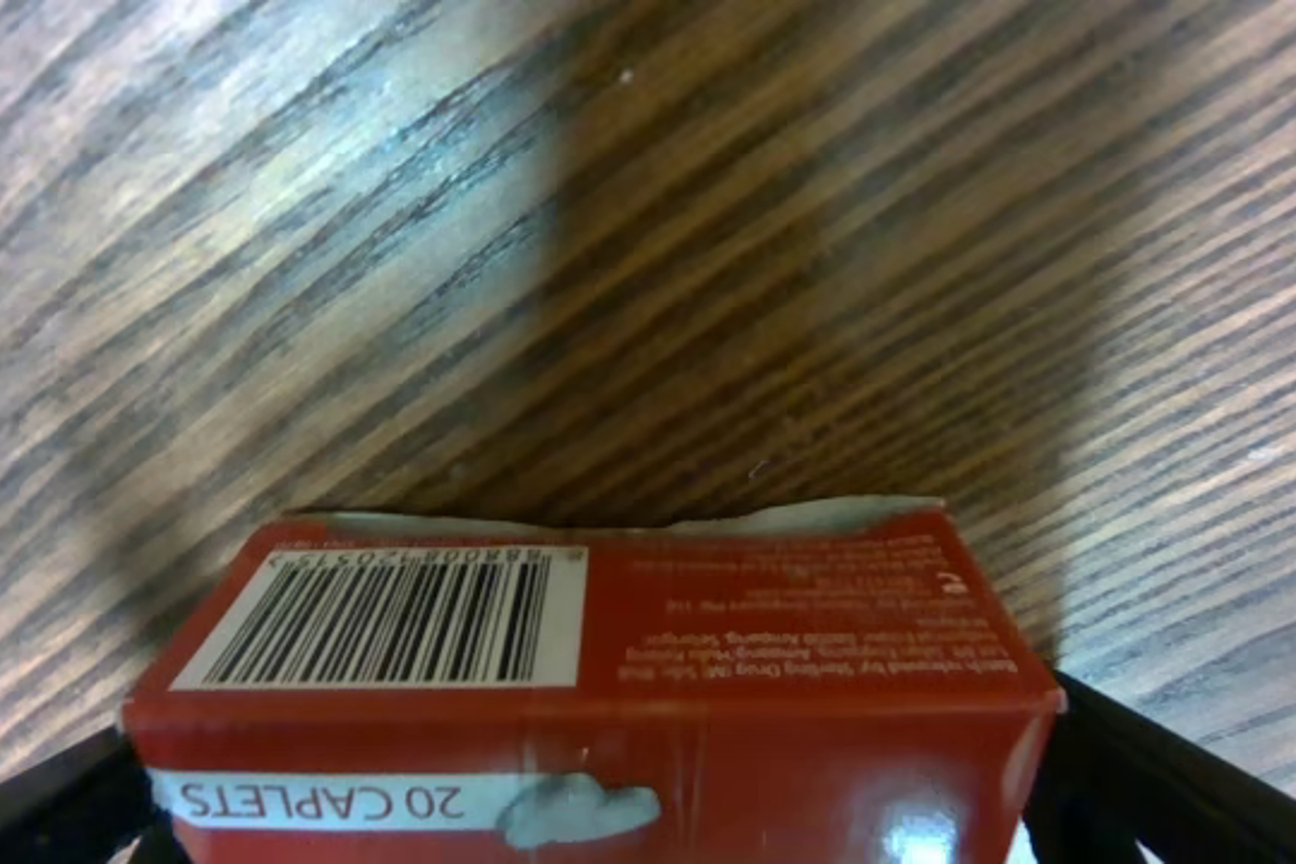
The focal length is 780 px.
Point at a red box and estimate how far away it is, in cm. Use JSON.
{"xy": [567, 697], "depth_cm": 5.9}
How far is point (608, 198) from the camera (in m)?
0.068
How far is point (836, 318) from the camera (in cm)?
7.3
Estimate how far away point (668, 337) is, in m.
0.074
